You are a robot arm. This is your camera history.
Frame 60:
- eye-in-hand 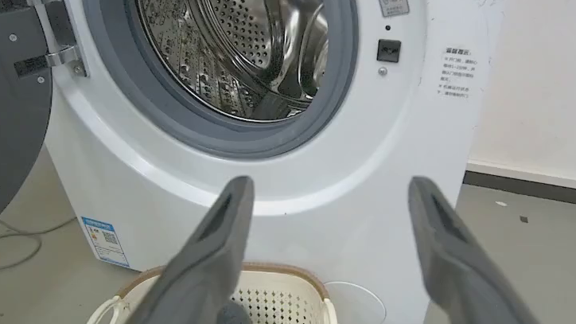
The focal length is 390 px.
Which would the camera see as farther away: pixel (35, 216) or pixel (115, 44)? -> pixel (35, 216)
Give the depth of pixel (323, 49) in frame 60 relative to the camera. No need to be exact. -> 792 mm
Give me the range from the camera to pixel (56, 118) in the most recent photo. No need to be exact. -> 599 mm
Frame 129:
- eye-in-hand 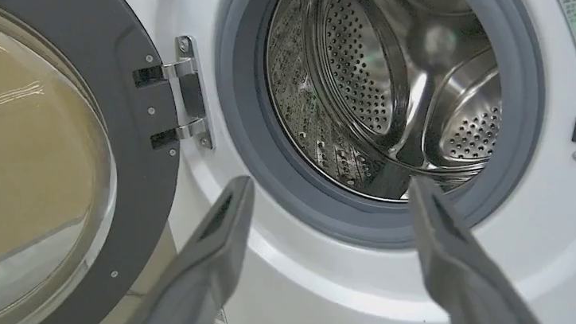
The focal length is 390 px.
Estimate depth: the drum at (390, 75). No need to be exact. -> 732 mm
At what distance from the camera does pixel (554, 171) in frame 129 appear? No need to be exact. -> 298 mm
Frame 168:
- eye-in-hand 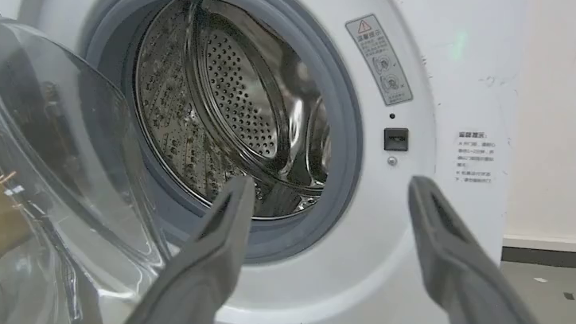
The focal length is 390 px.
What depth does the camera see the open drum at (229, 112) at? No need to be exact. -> 839 mm
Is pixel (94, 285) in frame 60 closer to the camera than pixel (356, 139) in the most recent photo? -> no
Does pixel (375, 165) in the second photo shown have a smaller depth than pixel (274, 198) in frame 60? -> no
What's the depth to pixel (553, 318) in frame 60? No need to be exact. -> 643 mm
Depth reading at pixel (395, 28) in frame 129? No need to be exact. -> 696 mm
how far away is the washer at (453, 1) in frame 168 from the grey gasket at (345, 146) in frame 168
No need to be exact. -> 156 mm
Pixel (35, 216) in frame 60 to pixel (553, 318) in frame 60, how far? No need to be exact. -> 1130 mm
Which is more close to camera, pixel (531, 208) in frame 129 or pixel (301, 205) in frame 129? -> pixel (531, 208) in frame 129
